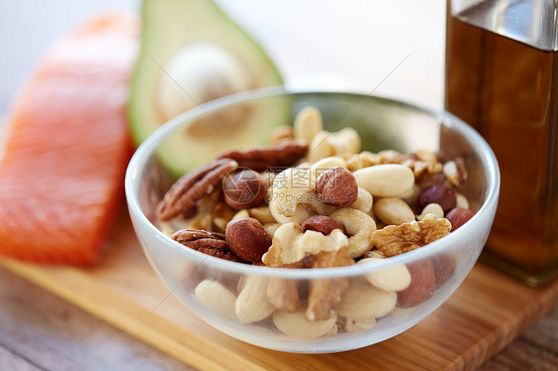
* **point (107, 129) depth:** 18.9 inches.
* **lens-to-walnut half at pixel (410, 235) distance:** 13.9 inches.
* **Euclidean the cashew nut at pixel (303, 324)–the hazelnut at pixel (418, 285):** 1.5 inches.
